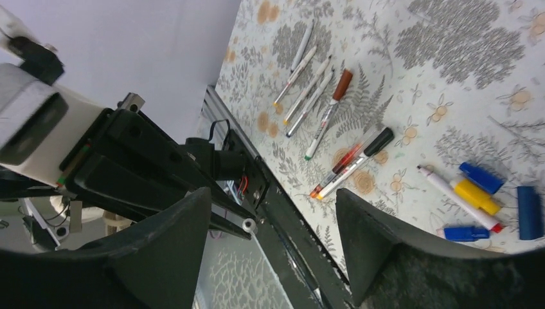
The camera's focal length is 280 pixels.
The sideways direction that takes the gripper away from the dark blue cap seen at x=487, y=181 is left.
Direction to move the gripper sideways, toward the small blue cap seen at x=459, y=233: right.
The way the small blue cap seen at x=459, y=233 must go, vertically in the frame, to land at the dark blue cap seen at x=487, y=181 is up.
